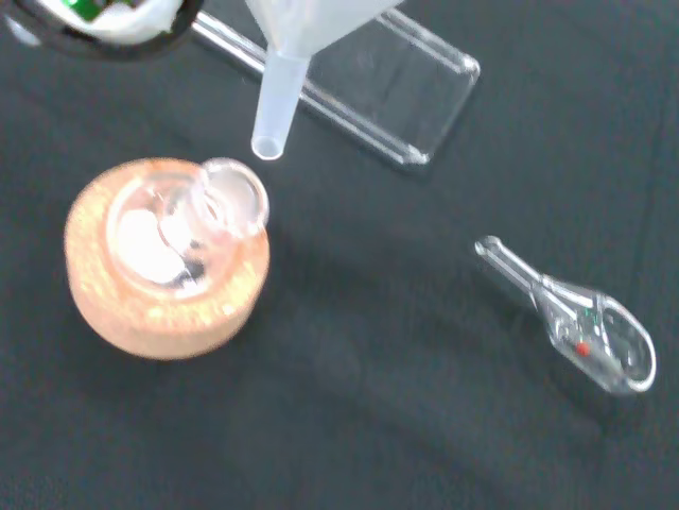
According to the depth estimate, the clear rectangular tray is 38.8 cm from the camera.
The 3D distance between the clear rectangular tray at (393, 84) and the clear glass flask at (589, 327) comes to 17.8 cm.
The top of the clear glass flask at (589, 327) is 2.4 cm above the tabletop.
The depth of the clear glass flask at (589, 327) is 32.9 cm.
